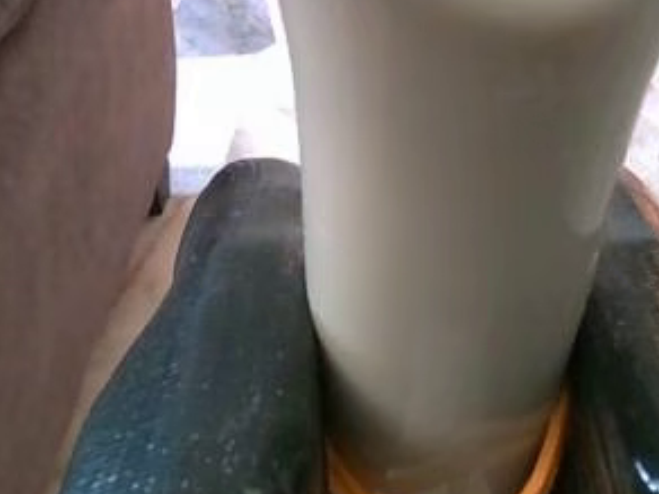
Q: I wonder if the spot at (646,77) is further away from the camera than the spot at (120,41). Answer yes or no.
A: No
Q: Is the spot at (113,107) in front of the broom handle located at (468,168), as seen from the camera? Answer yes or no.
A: No
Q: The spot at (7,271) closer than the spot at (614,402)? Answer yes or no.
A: No
